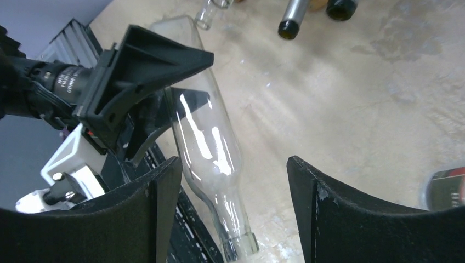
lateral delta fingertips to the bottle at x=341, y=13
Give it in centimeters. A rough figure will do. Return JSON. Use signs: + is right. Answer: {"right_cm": 11}
